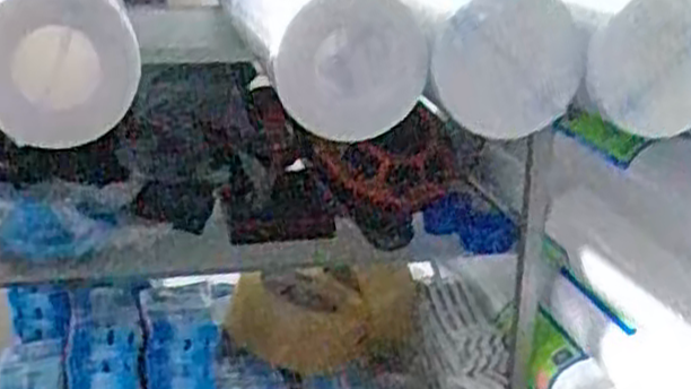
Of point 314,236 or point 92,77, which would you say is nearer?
point 92,77

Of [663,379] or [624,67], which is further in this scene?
[663,379]

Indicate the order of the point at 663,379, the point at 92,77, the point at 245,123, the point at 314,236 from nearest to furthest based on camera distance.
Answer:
the point at 92,77
the point at 245,123
the point at 663,379
the point at 314,236

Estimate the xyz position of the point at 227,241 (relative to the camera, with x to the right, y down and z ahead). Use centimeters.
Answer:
(-8.7, 3.5, 66.7)

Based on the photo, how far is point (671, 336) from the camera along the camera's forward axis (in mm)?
582

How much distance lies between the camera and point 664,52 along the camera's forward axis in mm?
354

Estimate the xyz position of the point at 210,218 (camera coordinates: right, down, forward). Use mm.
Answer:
(-97, 17, 645)

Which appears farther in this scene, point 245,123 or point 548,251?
point 548,251

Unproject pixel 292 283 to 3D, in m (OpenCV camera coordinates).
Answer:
(-0.041, 0.069, 0.705)

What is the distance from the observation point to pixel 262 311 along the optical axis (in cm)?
73.0

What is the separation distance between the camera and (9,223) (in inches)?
23.96

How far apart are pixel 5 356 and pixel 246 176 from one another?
0.242 metres

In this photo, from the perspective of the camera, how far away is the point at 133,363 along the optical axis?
62.6 centimetres

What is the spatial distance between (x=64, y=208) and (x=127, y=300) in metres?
0.096

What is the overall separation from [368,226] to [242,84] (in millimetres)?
200

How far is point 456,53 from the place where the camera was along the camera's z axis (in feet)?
1.171

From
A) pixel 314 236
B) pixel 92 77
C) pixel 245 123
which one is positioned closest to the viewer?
pixel 92 77

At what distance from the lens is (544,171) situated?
0.640 metres

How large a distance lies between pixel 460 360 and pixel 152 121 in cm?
28.7

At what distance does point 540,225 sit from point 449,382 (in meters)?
0.135

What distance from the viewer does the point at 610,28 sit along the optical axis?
34.6 cm

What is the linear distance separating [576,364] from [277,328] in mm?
242

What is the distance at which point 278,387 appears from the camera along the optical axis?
658 millimetres
